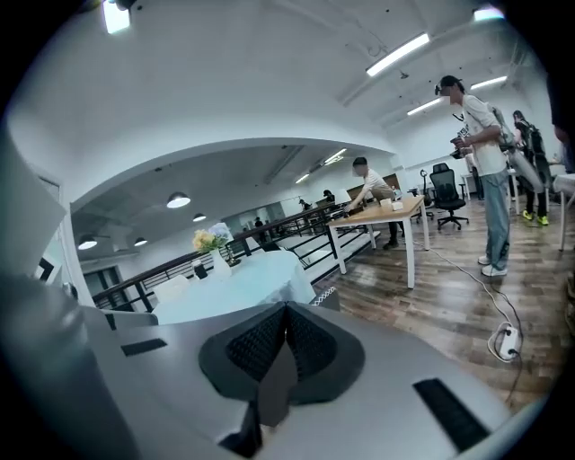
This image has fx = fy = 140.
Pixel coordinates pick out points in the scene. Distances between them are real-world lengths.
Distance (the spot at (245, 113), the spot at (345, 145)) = 2.24 meters
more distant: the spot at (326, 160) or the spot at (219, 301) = The spot at (326, 160)
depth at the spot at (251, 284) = 0.60 meters
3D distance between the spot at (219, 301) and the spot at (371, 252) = 2.28 meters
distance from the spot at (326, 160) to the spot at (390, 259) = 4.81 meters
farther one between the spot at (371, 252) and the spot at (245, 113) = The spot at (371, 252)
